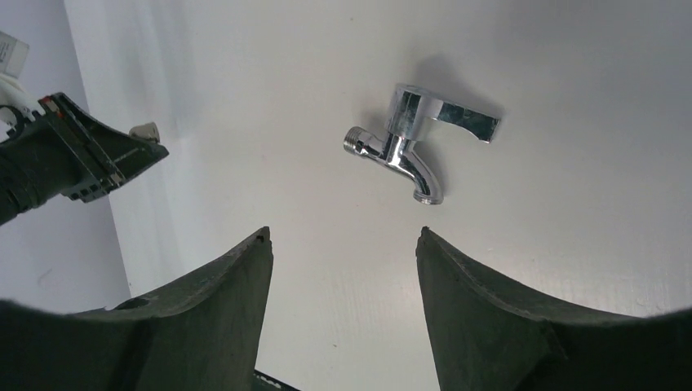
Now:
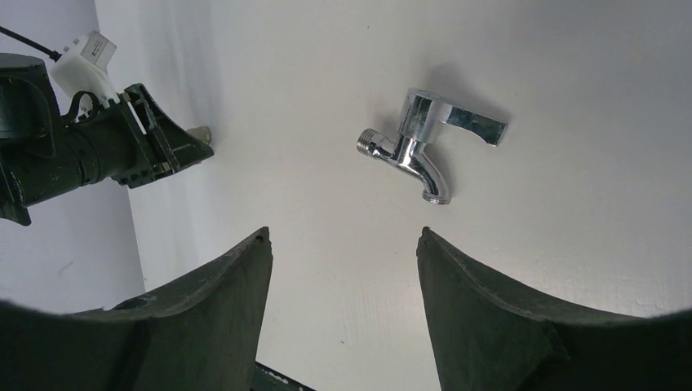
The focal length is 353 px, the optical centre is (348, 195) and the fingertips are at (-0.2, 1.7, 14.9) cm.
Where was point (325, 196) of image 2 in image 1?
[312, 197]
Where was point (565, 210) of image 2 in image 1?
[562, 208]
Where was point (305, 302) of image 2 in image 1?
[296, 305]
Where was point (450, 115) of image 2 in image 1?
[441, 111]
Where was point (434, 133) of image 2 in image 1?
[424, 131]
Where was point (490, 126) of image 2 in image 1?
[482, 122]
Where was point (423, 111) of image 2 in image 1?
[412, 108]
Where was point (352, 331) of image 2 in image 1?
[345, 334]
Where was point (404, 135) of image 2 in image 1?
[392, 133]
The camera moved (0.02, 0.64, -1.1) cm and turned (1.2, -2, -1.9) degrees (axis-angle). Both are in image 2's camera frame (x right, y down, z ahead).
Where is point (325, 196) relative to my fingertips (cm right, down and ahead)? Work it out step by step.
In image 1: (312, 197)
Lens distortion: small
With the camera's turn undone = (312, 197) rotated by (-1.2, 2, 1.9) degrees = (324, 203)
Shift in y = 203 - 196 = 7 px, too small to triangulate
Estimated depth ~ 32.7 cm
Right of the camera = (x - centre x) * depth / focal length = (325 - 348) * 32.7 / 353 = -2.1 cm
Down from the camera = (y - centre y) * depth / focal length = (196 - 195) * 32.7 / 353 = 0.1 cm
From the fingertips = (right, down, depth) - fingertips = (-2.1, 0.1, 32.7) - (-0.2, 1.7, 14.9) = (-1.9, -1.6, 17.8) cm
If I closed now, would that point be between the fingertips? no
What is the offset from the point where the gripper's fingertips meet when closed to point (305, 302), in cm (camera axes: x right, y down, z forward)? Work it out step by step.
In image 1: (296, 305)
Lens distortion: small
With the camera's turn undone = (296, 305) rotated by (-1.2, 2, 1.9) degrees = (304, 311)
Shift in y = 311 - 302 = 9 px, too small to triangulate
Estimated depth ~ 37.0 cm
Right of the camera = (x - centre x) * depth / focal length = (305 - 348) * 37.0 / 353 = -4.5 cm
Down from the camera = (y - centre y) * depth / focal length = (302 - 195) * 37.0 / 353 = 11.2 cm
From the fingertips = (right, down, depth) - fingertips = (-4.5, 11.2, 37.0) - (-0.2, 1.7, 14.9) = (-4.3, 9.5, 22.1) cm
If I closed now, would that point be between the fingertips? no
